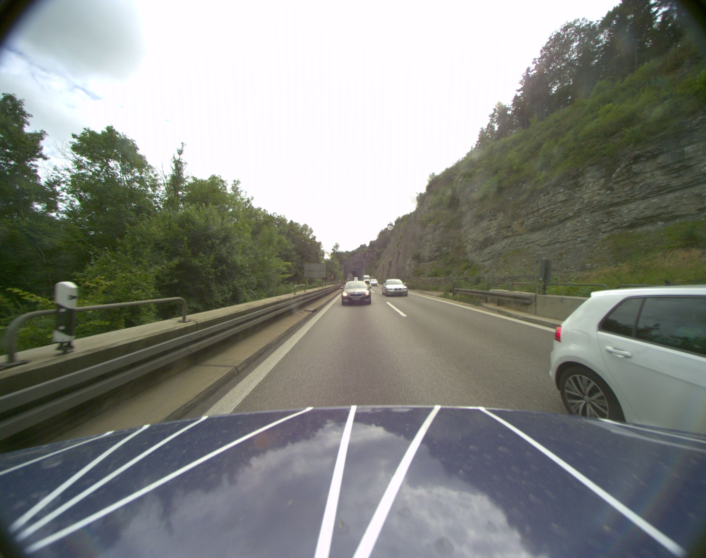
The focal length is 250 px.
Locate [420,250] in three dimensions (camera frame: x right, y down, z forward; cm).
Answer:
(1218, -573, 4568)

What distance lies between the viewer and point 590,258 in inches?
768

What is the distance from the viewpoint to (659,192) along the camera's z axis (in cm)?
1805

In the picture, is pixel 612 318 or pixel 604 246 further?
pixel 604 246

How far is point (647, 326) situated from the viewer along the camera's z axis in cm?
283

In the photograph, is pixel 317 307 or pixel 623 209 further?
pixel 623 209

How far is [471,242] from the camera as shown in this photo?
3691 cm

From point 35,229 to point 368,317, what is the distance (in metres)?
16.1

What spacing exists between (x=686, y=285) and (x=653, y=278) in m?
1.62

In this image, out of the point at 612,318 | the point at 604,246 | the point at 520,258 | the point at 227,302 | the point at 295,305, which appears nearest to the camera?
the point at 612,318

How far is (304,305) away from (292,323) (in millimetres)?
3652

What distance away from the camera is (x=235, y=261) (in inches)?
576

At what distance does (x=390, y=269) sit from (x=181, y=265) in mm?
52850

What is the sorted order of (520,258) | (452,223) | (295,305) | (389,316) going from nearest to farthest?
(295,305)
(389,316)
(520,258)
(452,223)

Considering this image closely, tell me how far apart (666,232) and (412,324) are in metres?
21.0

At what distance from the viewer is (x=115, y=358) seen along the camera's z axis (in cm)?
276

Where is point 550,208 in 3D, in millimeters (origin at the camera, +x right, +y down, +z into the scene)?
(19266, -7138, 24343)

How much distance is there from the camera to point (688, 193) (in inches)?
659

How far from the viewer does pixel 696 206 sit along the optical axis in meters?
16.2

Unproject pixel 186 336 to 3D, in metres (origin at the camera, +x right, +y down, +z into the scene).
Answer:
(-2.63, 0.86, 3.89)

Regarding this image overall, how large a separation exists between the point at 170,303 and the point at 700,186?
107 feet

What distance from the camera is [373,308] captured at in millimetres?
13906

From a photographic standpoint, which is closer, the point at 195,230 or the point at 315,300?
the point at 195,230
